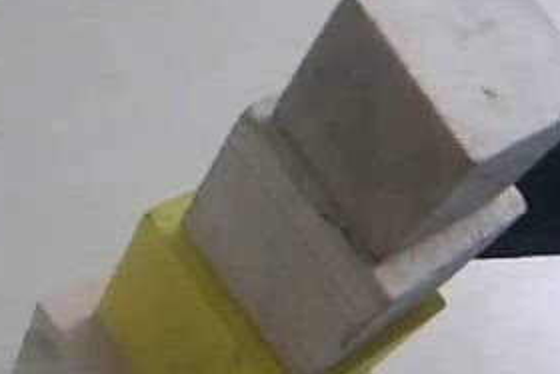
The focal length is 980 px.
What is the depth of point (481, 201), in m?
0.208
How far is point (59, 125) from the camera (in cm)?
39.5
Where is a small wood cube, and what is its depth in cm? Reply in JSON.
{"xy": [439, 83], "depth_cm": 17.0}
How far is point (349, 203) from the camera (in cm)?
19.3
